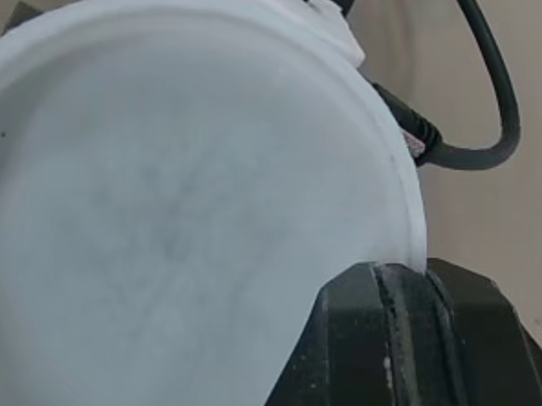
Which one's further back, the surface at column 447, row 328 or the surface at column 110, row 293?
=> the surface at column 110, row 293
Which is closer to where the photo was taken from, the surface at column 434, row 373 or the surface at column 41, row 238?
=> the surface at column 434, row 373
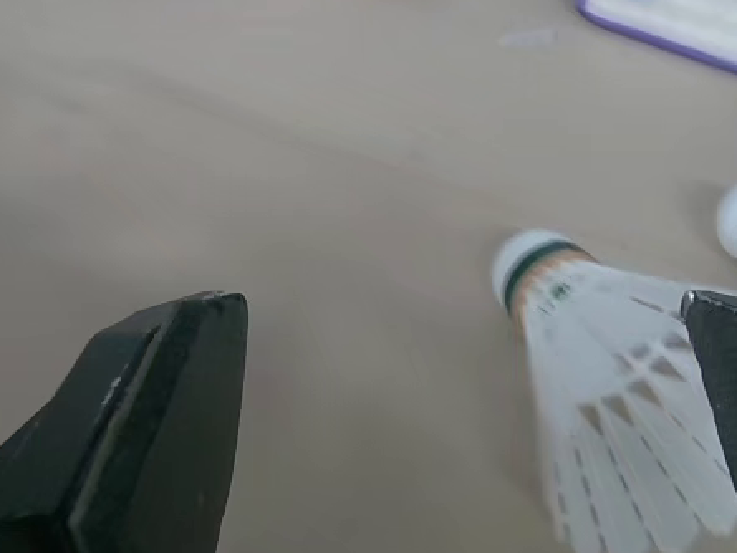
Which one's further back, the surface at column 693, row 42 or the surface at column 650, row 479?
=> the surface at column 693, row 42
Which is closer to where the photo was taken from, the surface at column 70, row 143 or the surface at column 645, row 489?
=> the surface at column 645, row 489
